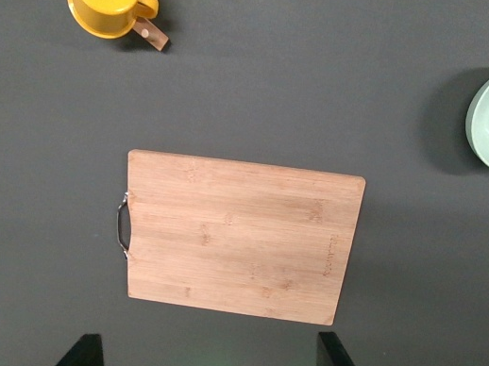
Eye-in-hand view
1. Which horizontal direction does the board located at (246,238) take toward the yellow cup in this image, right or left?
A) left B) right
A
2. is the board located at (246,238) more than 0.22 m across
A) No B) Yes
B
3. If the yellow cup stays put, does the board located at (246,238) need a nudge closer to the camera or farther from the camera to meet it?
A) farther B) closer
B
4. On screen, must the yellow cup move down or up to reach the board located at (246,238)?
A) down B) up
A
